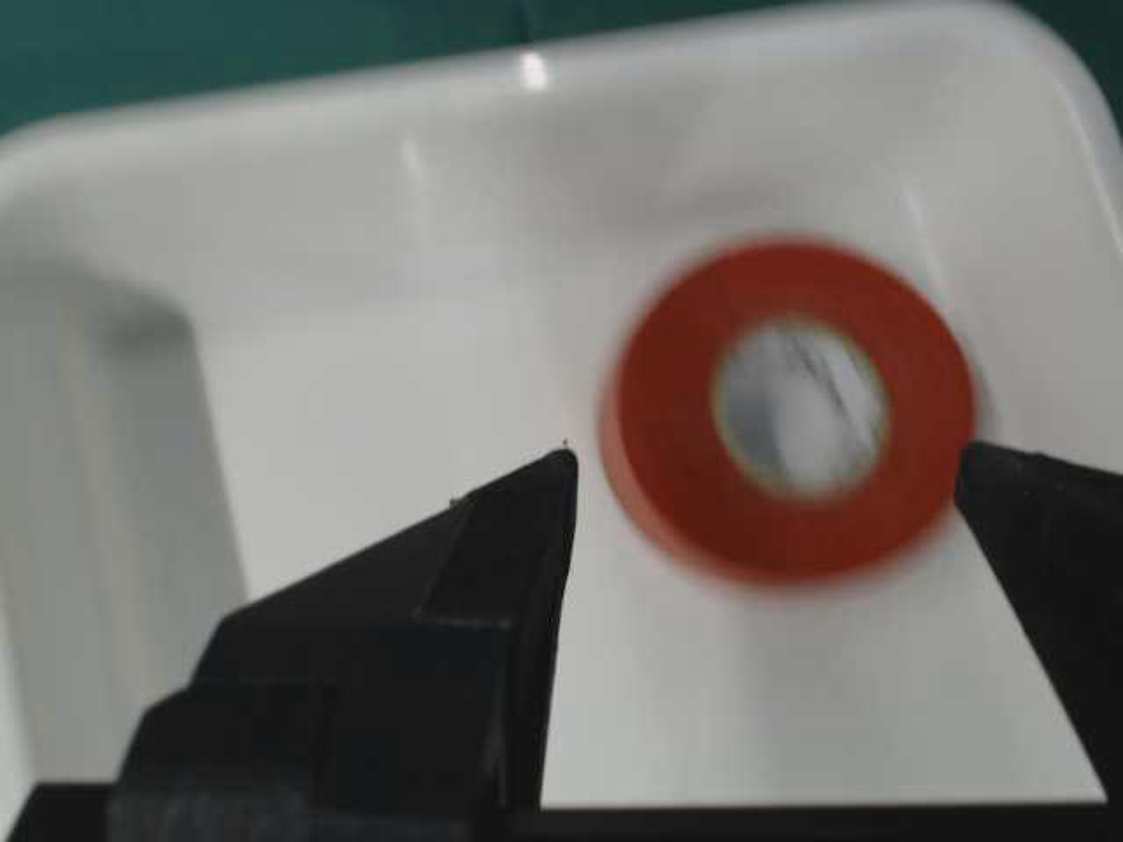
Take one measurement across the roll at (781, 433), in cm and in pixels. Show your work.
Real size ≈ 6.9 cm
Opposite edges: (733, 577), (843, 249)
Size in the image = √((843 − 733)² + (577 − 249)²) = 346 px
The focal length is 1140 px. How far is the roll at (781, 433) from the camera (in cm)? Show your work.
Depth = focal length × real size / size in the image = 1140 × 6.9 / 346 = 22.7 cm
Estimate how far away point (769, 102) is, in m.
0.230
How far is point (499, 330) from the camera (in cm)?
24.1
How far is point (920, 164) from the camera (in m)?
0.249
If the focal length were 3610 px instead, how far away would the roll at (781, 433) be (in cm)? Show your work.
Depth = focal length × real size / size in the image = 3610 × 6.9 / 346 = 72.0 cm
